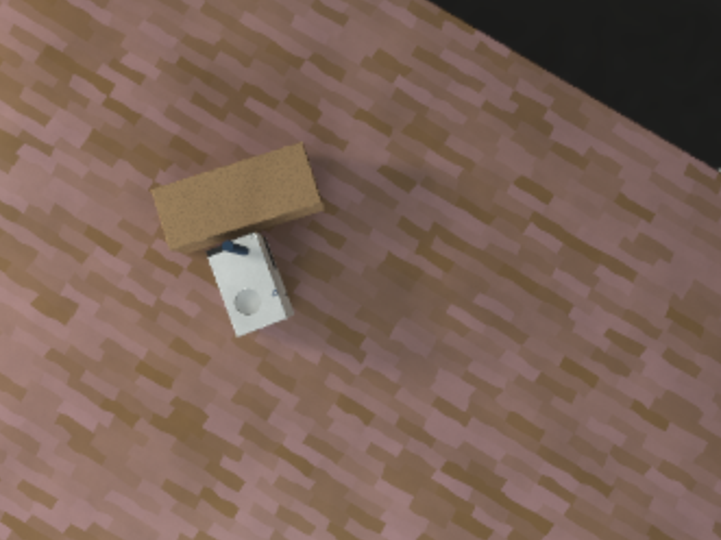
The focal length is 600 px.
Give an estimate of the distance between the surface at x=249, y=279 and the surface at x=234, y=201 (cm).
5.6
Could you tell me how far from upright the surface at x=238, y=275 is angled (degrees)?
90
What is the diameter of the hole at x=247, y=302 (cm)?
1.8
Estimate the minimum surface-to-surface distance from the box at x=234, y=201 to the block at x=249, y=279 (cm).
0.6
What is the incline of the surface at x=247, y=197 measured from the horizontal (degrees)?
0
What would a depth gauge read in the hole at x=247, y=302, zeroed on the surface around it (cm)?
0.4
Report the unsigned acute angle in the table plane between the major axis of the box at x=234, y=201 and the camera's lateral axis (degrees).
18
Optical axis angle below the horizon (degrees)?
89
